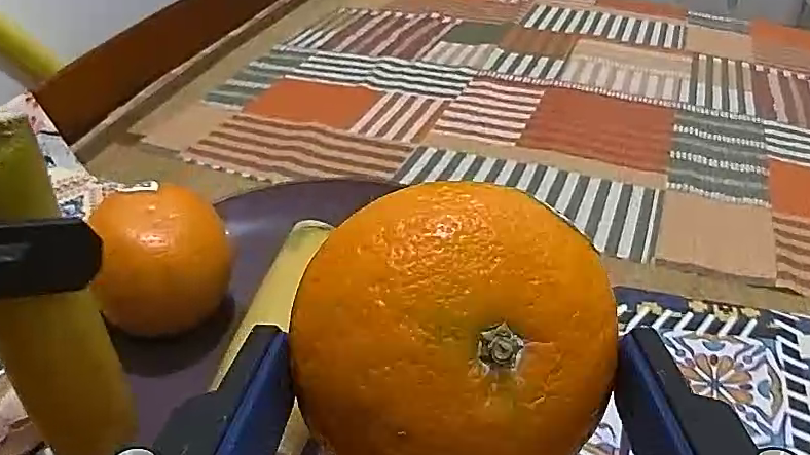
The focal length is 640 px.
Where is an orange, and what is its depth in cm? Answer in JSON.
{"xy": [453, 321], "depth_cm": 9.8}
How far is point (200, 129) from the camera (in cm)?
81.6
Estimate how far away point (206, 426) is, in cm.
8.3
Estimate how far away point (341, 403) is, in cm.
9.8
